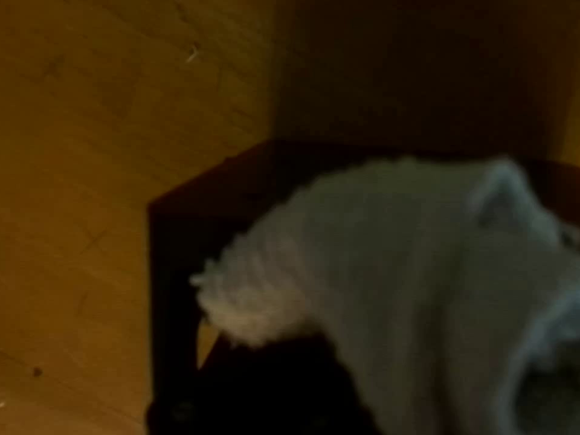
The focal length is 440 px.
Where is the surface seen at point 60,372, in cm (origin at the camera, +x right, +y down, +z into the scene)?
(-13.2, 8.9, 26.3)

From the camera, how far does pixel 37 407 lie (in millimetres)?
273

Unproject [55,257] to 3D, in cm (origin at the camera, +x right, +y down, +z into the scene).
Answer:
(-12.3, 2.1, 24.2)

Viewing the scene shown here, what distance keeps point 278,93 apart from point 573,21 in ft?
0.420

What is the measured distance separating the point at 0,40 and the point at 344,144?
16.6 centimetres

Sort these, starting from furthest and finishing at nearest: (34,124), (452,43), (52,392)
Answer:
(52,392) > (34,124) > (452,43)

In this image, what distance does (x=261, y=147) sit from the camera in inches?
7.90

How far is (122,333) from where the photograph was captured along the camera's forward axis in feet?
0.822

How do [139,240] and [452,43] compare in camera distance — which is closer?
[452,43]

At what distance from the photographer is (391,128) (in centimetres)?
20.0

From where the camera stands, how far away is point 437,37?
0.187 meters

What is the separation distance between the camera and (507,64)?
0.187 m

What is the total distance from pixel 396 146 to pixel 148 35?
0.122 m

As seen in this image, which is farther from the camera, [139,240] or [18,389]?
[18,389]

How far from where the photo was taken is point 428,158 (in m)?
0.200

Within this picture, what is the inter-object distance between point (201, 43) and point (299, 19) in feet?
0.149

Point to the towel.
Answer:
[386,260]

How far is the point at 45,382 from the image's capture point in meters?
0.267
